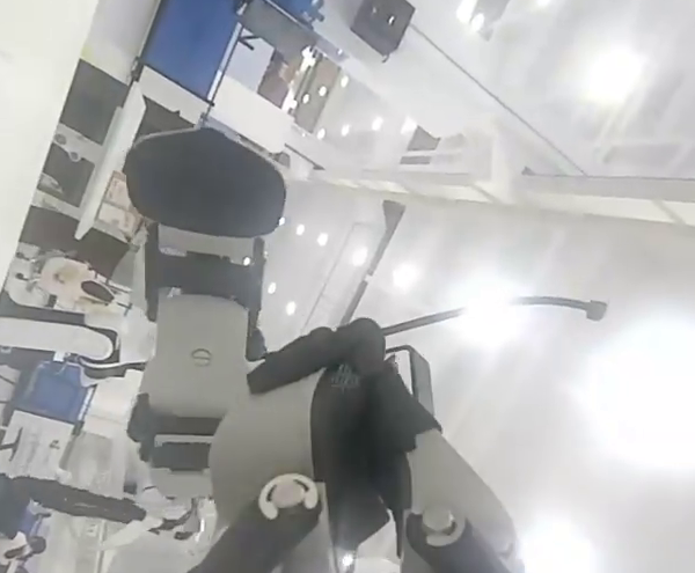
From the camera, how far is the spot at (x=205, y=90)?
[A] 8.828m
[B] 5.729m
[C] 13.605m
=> [B] 5.729m
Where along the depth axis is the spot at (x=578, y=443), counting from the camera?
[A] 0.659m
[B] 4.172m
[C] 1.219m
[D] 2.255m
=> [B] 4.172m
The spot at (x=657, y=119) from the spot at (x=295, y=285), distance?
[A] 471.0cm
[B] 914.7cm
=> [A] 471.0cm
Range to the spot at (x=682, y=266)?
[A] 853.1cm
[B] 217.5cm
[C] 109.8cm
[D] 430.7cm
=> [D] 430.7cm
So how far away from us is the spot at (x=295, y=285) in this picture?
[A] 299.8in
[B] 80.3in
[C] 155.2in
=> [A] 299.8in
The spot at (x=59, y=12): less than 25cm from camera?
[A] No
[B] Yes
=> [A] No
